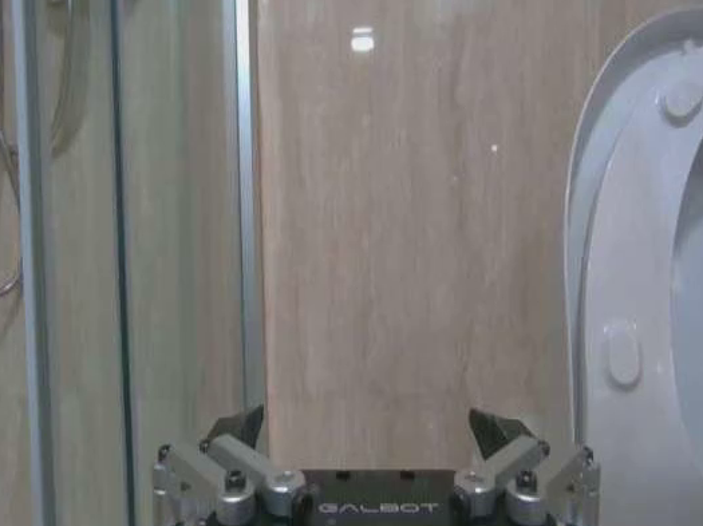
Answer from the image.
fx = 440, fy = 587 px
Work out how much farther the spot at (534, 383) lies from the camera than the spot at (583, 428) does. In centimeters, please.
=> Estimated 35.6 cm.
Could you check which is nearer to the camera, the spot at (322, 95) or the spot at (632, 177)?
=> The spot at (632, 177), I think.
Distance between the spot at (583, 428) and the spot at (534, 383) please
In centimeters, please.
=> Estimated: 37.4 cm.
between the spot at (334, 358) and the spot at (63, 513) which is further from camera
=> The spot at (334, 358) is the more distant one.
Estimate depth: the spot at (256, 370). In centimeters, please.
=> Roughly 75.9 cm.
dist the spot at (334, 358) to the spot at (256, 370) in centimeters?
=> Roughly 13.7 cm.
